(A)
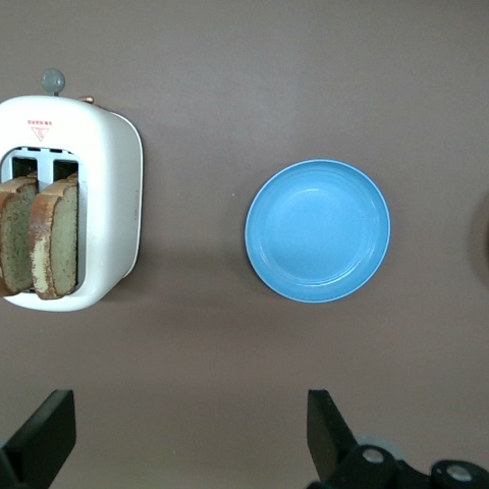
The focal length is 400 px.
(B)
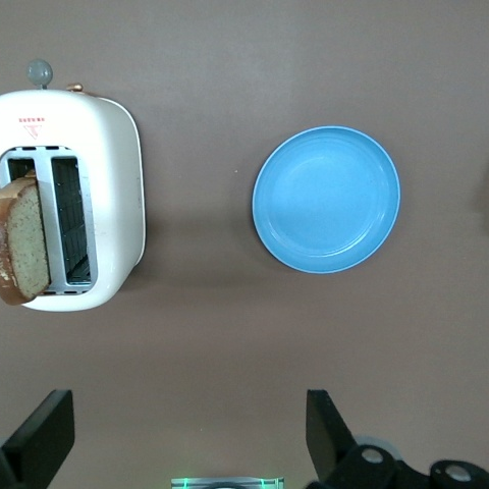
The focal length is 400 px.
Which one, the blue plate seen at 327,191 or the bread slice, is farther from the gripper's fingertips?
the blue plate
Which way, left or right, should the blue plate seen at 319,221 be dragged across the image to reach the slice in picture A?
left
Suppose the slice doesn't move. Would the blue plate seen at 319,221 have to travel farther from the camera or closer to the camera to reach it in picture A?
closer
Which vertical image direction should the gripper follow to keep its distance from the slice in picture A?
down
